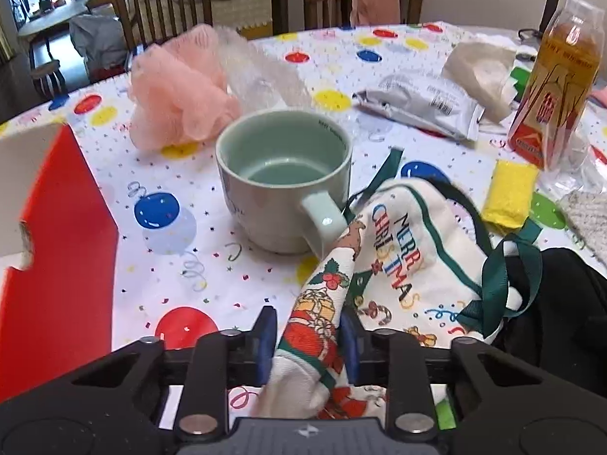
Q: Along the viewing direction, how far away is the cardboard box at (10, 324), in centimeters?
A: Approximately 11.0cm.
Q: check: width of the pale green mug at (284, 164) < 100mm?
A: Yes
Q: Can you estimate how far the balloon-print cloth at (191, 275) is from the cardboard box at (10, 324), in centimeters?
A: Close to 14.2cm.
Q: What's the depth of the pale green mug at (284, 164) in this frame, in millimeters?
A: It's 268mm away.
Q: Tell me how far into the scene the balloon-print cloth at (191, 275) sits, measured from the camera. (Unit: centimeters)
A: About 24.6cm.
